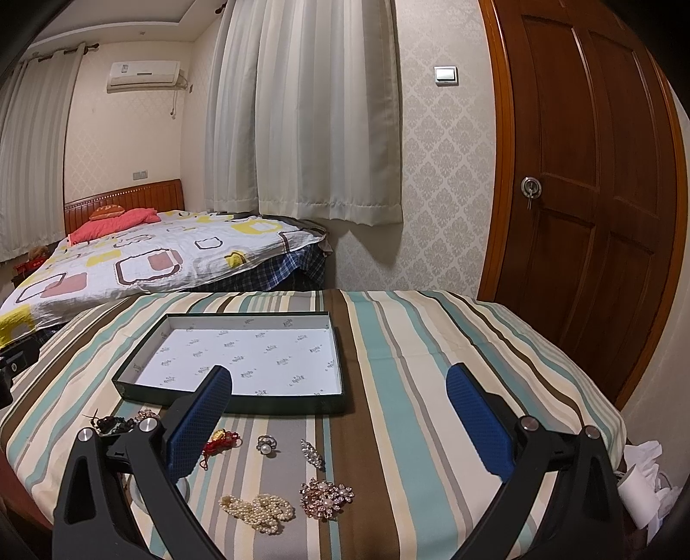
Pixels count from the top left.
[request] Check whether the distance from the camera to the empty shallow green box at (x=245, y=318) is below 110 centimetres. Write 1 for yes and 0 for no.
[reply] 1
[request] Is the crystal brooch at (x=312, y=452) nearer than 40 centimetres to the camera or not? Write 1 for yes and 0 for no.
[reply] 1
[request] does the surface at (x=310, y=350) sit closer to the lens than the red charm at (x=220, y=439) does
Write 1 for yes and 0 for no.
[reply] 0
[request] Which sits in front relative to the camera, the striped tablecloth at (x=431, y=366) or the surface at (x=293, y=290)?
[reply] The striped tablecloth at (x=431, y=366)
[request] Let me know the depth of the flower brooch at (x=326, y=499).
[reply] 18.8 centimetres
[request] Quick one: the surface at (x=372, y=374) nearer the lens than the surface at (x=318, y=158)? Write 1 for yes and 0 for no.
[reply] 1
